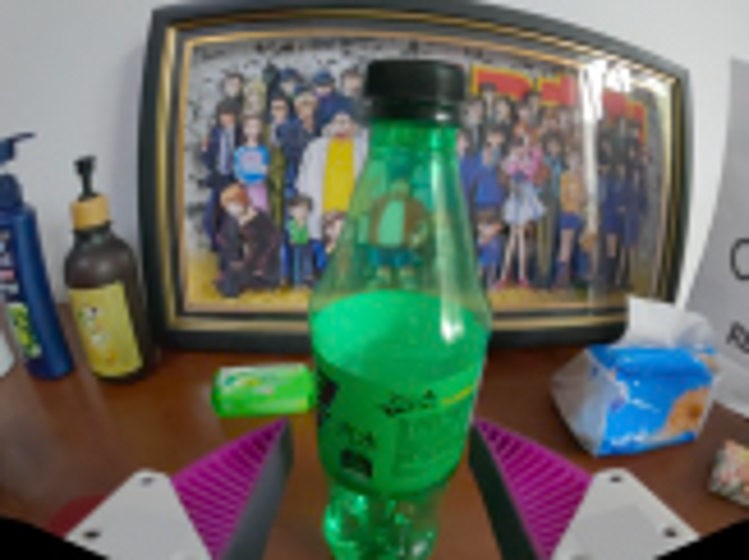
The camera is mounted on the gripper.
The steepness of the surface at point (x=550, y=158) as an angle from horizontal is 79 degrees.
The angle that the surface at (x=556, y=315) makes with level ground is 39 degrees.
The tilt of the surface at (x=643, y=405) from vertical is 22 degrees.
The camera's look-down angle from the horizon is 24 degrees.
